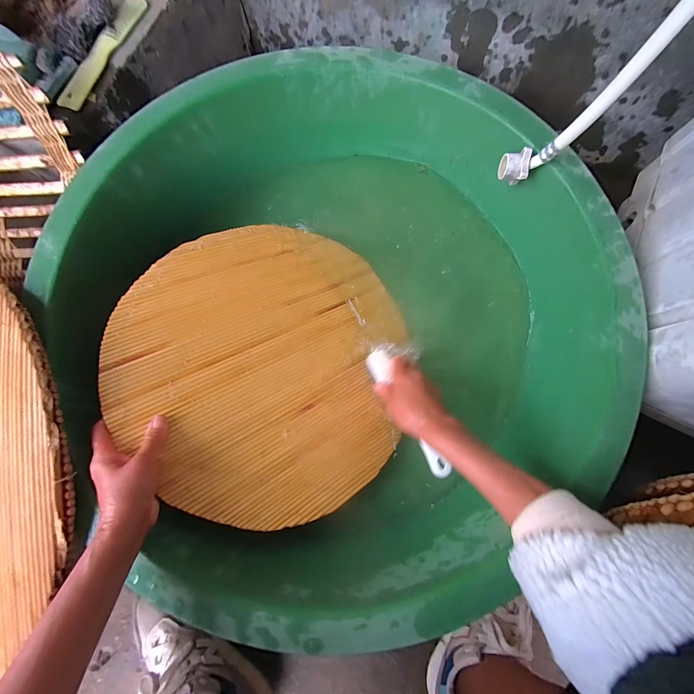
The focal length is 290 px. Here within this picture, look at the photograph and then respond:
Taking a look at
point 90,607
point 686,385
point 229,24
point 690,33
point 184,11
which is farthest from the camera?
point 229,24

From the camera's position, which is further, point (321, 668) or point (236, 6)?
point (236, 6)

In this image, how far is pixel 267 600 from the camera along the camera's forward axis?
1.004ft

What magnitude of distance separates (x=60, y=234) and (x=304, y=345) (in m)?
0.346

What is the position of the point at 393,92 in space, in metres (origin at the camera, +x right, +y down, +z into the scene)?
(0.071, -0.388, 0.448)

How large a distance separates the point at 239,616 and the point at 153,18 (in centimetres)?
80.2

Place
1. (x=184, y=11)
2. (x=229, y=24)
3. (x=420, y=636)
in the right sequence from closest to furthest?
1. (x=420, y=636)
2. (x=184, y=11)
3. (x=229, y=24)

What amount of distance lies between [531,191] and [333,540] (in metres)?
0.576

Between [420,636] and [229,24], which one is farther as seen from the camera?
[229,24]

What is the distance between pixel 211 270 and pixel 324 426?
0.285m

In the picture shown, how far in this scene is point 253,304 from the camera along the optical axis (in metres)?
0.445

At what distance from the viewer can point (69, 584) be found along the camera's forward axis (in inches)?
9.59

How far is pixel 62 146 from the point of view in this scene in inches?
15.73

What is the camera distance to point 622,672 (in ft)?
0.589

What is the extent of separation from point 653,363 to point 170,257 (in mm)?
642

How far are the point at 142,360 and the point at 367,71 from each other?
518 mm

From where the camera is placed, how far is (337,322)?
1.584 feet

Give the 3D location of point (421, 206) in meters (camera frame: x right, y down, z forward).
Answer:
(0.132, -0.249, 0.519)

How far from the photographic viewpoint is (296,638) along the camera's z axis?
0.293m

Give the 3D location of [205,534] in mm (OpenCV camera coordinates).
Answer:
(-175, 232, 362)

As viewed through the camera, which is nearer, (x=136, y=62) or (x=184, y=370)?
(x=184, y=370)

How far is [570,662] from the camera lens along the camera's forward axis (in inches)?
7.74

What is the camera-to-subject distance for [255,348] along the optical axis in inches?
16.66
